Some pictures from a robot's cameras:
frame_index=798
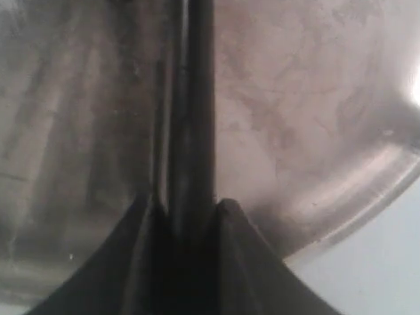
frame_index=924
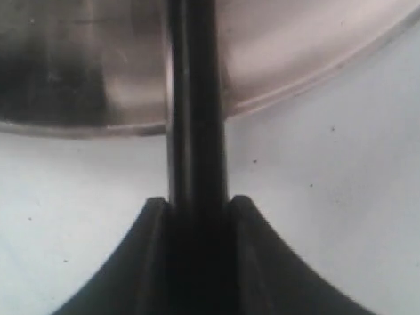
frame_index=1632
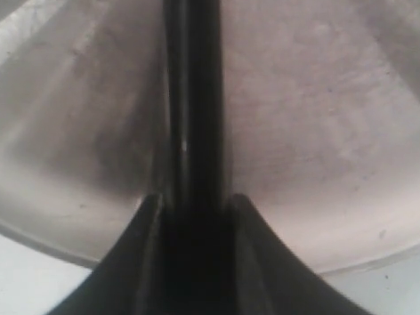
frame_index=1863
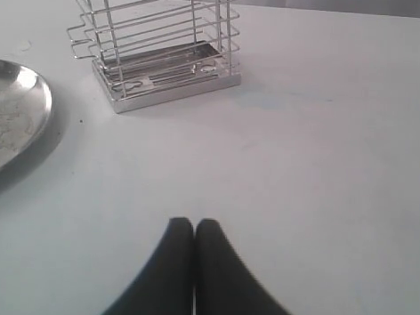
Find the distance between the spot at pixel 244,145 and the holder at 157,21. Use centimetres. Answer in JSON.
{"value_cm": 34}
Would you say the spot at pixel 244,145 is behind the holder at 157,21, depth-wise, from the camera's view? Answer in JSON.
{"value": false}
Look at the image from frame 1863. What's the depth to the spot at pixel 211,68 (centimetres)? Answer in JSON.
{"value_cm": 52}
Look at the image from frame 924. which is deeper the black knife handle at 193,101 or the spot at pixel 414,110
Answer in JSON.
{"value": "spot at pixel 414,110"}
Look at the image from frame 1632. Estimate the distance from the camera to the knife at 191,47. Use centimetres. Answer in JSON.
{"value_cm": 12}
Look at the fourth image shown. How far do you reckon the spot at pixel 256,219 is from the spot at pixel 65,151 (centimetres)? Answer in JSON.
{"value_cm": 19}
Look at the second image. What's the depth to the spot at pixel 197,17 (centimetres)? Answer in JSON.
{"value_cm": 12}
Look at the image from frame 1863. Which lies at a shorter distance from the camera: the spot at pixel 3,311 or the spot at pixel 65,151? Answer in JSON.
{"value": "spot at pixel 3,311"}
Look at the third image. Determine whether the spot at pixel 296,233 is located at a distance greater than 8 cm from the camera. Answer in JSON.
{"value": true}
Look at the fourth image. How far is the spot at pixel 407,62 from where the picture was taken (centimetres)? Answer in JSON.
{"value_cm": 56}
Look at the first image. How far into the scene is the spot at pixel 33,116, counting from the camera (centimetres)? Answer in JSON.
{"value_cm": 12}
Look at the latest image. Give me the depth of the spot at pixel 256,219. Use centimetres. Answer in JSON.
{"value_cm": 34}
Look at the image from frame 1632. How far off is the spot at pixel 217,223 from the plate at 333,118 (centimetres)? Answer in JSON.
{"value_cm": 5}
